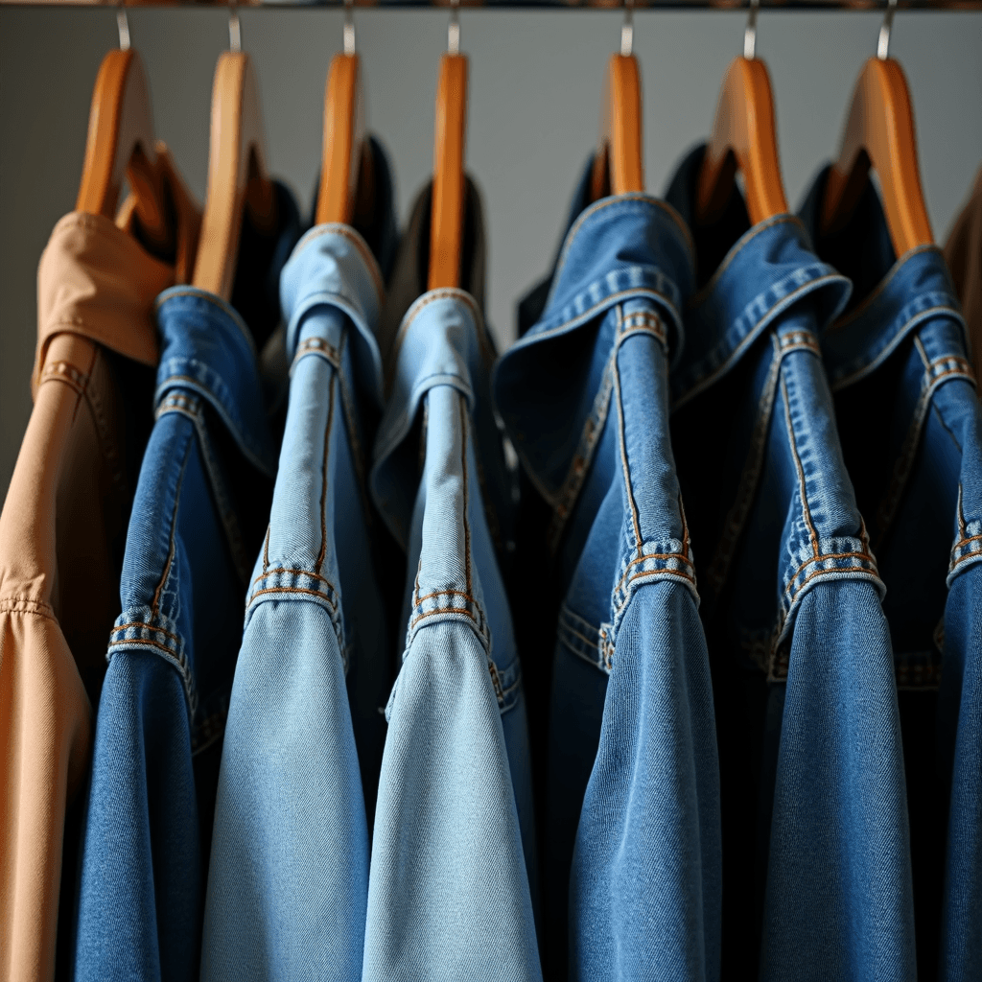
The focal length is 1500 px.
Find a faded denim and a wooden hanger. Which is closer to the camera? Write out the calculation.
Faded denim: at (451, 676), depth ≈ 70.1 cm
Wooden hanger: at (233, 171), depth ≈ 92.6 cm
Comparison: 70.1 < 92.6
Closer to the camera: faded denim
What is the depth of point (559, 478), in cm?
88.7
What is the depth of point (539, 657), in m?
0.950
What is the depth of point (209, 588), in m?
0.817
